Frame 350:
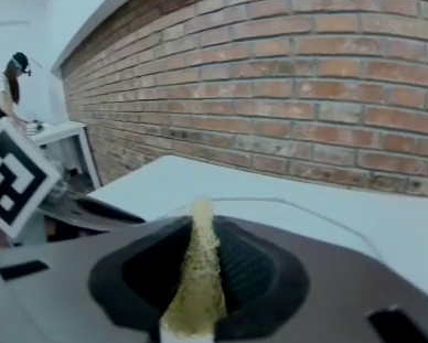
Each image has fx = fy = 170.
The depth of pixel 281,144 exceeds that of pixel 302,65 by 12.8 cm.
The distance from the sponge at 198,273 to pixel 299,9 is 54.8 cm.
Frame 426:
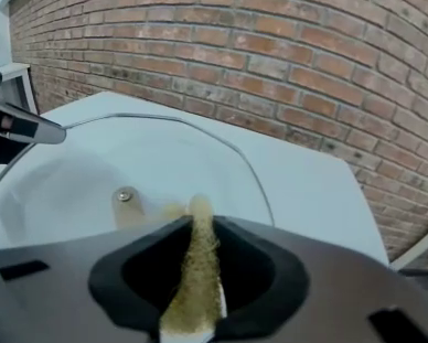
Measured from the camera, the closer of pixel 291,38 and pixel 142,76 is pixel 291,38.
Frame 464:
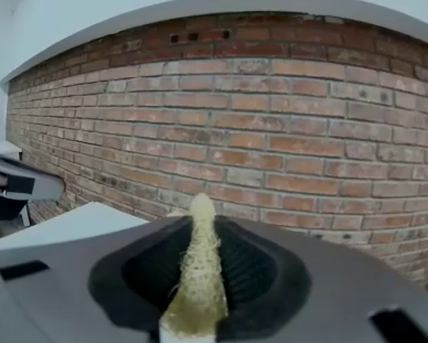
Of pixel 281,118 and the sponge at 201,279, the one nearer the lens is the sponge at 201,279.
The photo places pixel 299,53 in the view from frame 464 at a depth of 39.4 cm.
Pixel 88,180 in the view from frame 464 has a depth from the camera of 70.4 cm.
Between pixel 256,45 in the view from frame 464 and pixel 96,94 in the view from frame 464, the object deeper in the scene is pixel 96,94 in the view from frame 464.
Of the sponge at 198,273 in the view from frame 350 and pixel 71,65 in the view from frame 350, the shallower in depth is the sponge at 198,273 in the view from frame 350.
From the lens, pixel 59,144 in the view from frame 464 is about 72.8 cm away.
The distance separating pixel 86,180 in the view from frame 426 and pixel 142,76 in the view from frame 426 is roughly 47.7 cm.
